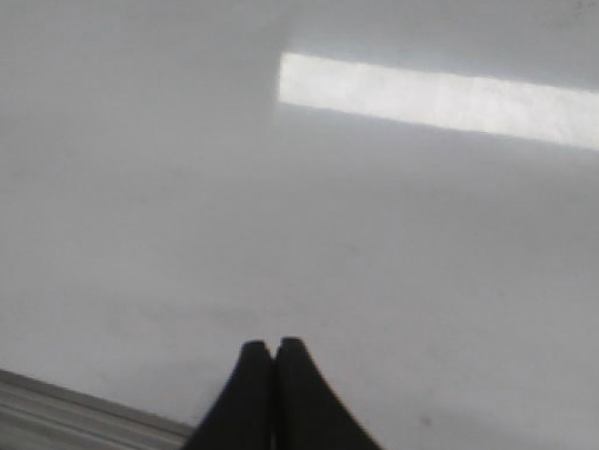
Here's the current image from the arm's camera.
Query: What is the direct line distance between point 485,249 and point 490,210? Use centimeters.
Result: Around 1.3 cm.
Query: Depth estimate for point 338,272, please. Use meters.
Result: Around 0.184 m.
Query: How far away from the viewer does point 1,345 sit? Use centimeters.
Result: Around 18.4 cm.
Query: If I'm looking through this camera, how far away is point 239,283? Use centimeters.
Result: Around 18.4 cm.
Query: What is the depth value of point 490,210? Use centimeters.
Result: Around 18.7 cm.
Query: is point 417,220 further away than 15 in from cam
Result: No.
